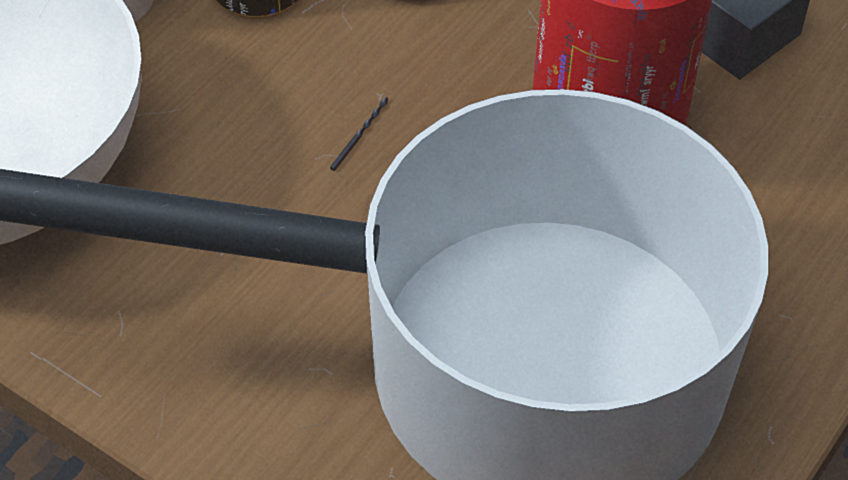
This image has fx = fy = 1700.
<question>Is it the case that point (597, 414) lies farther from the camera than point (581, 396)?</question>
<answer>nope</answer>
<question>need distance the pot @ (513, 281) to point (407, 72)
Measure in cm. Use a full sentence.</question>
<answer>A string stretched from the pot @ (513, 281) to point (407, 72) would measure 14.9 centimetres.</answer>
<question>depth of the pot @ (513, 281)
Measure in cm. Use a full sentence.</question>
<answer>Judging by eye, the pot @ (513, 281) is 81.7 centimetres from the camera.</answer>
